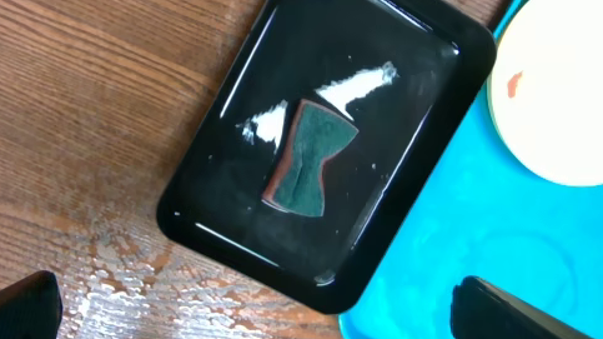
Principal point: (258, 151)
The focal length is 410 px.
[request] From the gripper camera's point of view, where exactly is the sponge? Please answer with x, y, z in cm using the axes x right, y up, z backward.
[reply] [5.6, 1.7, -36.1]
